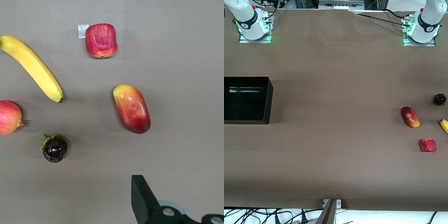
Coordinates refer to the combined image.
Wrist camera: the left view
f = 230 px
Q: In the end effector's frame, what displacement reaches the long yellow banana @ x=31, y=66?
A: Go 9.8 centimeters to the left, 9.7 centimeters up and 34.4 centimeters forward.
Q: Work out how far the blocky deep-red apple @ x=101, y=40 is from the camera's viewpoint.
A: That's 46.1 centimeters.
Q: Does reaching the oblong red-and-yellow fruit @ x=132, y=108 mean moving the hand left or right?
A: That's right.
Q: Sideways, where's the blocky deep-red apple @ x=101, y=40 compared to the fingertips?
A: Roughly 5.2 centimeters to the right.
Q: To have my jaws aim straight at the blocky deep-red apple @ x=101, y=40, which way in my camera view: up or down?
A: Up, toward the blocky deep-red apple @ x=101, y=40.
